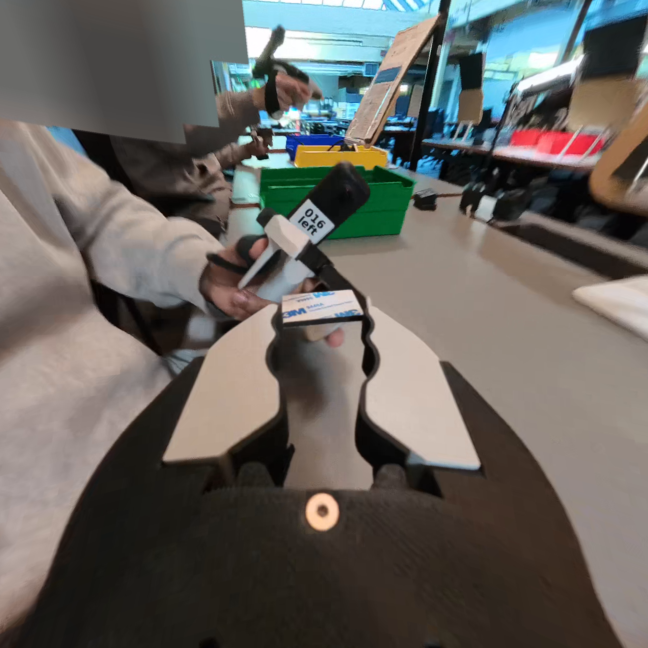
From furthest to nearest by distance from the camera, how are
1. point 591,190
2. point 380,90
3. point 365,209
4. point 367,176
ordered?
1. point 380,90
2. point 367,176
3. point 365,209
4. point 591,190

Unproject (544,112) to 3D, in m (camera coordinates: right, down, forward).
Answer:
(1.823, -1.750, 2.247)

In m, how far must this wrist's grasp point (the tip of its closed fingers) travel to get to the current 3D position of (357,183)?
0.176

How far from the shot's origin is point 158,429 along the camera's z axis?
0.226 ft

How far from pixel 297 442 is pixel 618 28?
2.213 metres

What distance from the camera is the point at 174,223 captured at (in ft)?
1.050

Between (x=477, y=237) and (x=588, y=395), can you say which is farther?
(x=477, y=237)

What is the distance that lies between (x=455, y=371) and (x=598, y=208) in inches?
85.40

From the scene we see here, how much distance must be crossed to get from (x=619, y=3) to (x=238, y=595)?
27.192 ft

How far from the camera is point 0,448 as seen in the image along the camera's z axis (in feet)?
0.551

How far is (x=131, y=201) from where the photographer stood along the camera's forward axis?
0.345 m

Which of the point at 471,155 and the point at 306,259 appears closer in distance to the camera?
the point at 306,259

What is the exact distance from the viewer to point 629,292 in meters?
0.380

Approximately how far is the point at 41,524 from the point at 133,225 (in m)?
0.290

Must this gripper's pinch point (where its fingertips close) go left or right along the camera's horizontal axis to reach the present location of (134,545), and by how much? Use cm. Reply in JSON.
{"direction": "left", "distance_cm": 3.3}

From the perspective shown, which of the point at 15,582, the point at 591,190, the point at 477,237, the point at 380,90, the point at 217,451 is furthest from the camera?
the point at 380,90

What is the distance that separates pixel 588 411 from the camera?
0.231m

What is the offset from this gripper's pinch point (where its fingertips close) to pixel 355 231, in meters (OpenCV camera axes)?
(0.064, -0.179, 0.403)

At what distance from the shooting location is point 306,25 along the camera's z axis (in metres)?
4.955

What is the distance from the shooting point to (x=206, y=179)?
3.420ft

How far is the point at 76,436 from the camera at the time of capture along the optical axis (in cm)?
20.4

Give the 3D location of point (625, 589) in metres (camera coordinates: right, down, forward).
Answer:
(0.159, 0.140, 0.144)

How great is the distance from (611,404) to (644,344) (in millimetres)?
129

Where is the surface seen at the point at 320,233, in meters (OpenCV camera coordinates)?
(-0.003, -0.098, 0.292)

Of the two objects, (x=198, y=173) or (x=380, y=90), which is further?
(x=380, y=90)

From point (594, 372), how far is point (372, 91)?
1434 millimetres

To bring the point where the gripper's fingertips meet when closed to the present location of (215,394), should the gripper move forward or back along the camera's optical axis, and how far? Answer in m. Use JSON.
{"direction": "back", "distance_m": 0.067}
